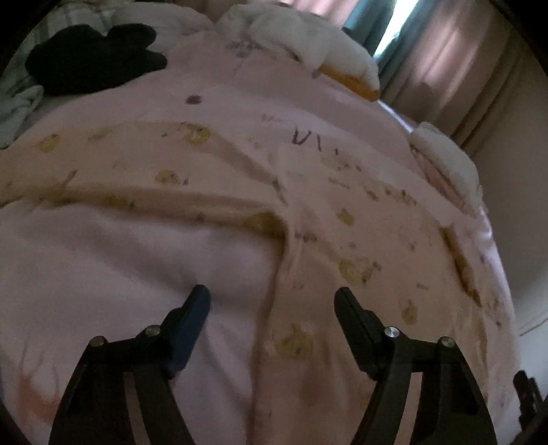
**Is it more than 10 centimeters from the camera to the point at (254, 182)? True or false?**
True

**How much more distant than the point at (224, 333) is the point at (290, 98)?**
28.0 centimeters

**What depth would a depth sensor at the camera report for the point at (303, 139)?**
24.9 centimeters

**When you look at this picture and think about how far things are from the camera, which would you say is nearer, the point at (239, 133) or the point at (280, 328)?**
The point at (280, 328)

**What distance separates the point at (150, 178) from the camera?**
12.3 centimeters

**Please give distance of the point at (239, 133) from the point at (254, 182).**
7.5 centimeters

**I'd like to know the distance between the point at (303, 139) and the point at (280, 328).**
22.9 centimeters

